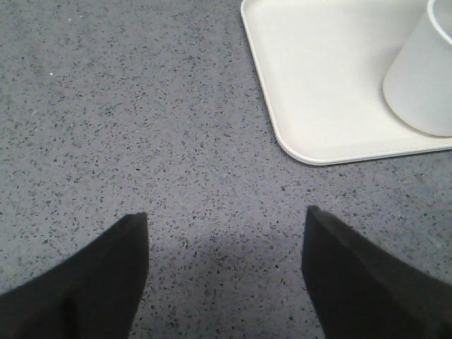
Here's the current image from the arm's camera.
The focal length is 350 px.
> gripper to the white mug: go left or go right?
right
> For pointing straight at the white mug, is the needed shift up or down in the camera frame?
up
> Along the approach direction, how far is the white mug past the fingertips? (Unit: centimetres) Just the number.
17.3
